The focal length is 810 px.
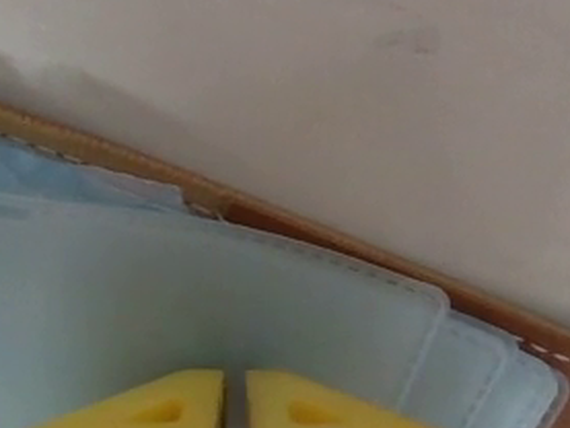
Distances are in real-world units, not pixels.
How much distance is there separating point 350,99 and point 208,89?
0.60 inches

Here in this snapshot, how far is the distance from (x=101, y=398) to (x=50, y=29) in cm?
4.1

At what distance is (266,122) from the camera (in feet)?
0.28

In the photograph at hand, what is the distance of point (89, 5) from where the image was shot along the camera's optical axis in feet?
0.26

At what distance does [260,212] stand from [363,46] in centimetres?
2.1

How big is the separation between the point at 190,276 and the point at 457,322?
3.0 cm

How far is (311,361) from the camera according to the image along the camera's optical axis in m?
0.09

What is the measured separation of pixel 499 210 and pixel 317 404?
3.0 centimetres

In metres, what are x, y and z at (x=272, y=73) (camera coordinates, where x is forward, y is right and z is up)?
(0.084, -0.001, 0.015)

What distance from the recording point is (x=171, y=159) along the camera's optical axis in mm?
88

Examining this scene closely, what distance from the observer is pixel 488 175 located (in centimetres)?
9.1

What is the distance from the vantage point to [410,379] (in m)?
0.10

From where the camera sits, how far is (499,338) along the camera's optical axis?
3.75 inches

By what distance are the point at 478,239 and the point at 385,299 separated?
0.01 meters

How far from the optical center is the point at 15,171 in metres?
0.08

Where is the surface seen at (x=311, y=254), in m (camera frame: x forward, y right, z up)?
(0.089, 0.003, -0.004)

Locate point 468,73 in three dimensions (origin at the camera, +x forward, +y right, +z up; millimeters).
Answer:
(86, 19, 15)

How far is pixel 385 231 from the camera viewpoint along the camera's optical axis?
0.09 m
